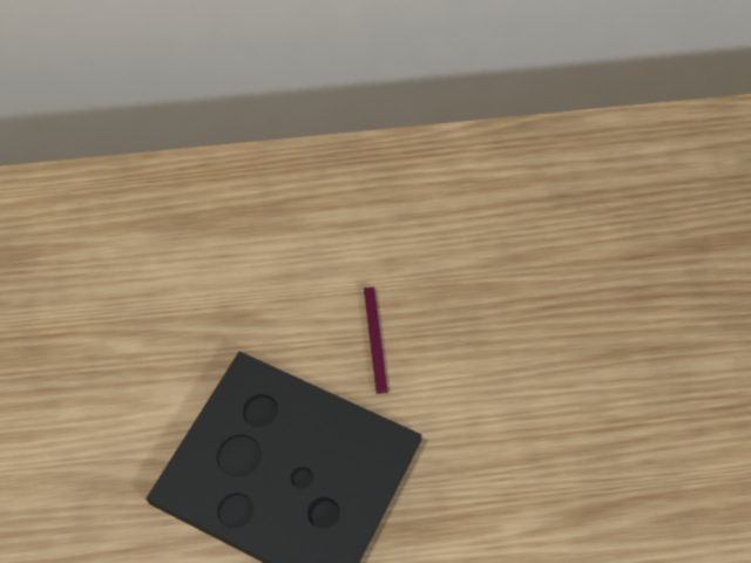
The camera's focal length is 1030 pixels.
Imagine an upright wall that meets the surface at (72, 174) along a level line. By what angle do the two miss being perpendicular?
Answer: 0°
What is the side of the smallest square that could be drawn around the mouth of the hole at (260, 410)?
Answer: 3.2 centimeters
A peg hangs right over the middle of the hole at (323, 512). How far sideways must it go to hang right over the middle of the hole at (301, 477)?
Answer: 3.7 centimeters
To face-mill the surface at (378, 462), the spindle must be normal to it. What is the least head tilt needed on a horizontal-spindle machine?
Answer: 90°
